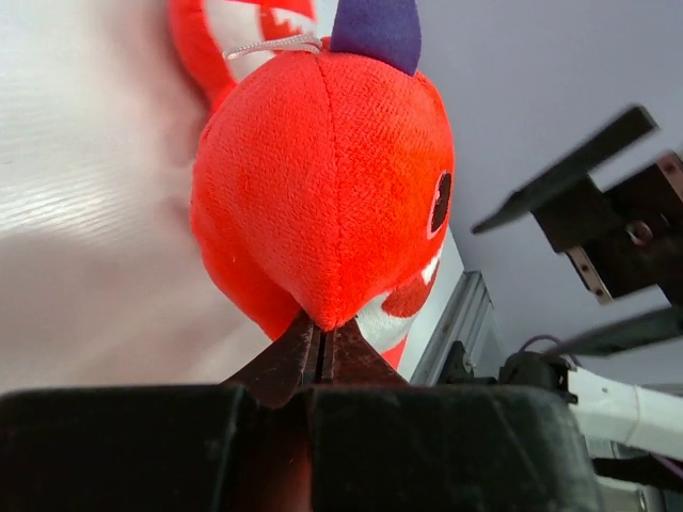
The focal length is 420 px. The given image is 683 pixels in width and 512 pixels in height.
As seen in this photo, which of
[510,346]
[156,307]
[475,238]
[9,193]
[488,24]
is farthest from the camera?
[510,346]

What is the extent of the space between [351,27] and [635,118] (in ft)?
0.70

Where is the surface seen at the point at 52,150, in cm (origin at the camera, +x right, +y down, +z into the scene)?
(-15.6, -6.0, 22.2)

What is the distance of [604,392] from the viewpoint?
1.486 ft

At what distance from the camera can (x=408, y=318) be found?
0.17 meters

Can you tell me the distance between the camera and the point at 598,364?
766mm

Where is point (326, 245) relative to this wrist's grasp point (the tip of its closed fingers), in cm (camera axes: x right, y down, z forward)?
(0.1, -2.0, -4.0)

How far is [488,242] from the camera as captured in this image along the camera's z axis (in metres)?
0.75

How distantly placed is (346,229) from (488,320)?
0.71m

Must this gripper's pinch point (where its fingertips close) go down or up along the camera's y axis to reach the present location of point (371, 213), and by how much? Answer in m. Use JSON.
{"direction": "up", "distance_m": 0.029}

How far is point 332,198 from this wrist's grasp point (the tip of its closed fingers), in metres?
0.05

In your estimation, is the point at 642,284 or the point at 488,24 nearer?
the point at 642,284

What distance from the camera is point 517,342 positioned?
81.8cm

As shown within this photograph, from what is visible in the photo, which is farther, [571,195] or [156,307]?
[571,195]

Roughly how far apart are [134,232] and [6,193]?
64mm

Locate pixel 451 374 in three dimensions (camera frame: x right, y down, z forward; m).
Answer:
(0.148, 0.155, 0.573)

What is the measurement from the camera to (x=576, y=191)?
290 mm

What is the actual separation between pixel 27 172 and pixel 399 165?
20.0 centimetres

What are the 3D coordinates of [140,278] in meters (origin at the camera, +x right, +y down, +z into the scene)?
(-0.122, 0.010, 0.247)

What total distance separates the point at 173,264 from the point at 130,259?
0.03m

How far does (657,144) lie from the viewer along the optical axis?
0.58 metres

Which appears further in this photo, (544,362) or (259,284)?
(544,362)

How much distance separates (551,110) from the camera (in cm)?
62.2

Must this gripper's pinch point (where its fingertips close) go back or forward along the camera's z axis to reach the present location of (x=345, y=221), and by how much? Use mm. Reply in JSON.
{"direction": "back", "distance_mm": 39}

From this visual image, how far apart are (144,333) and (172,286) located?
0.03m

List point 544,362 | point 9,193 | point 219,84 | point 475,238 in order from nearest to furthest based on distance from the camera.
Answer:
point 9,193 → point 219,84 → point 544,362 → point 475,238

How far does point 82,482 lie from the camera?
0.03 m
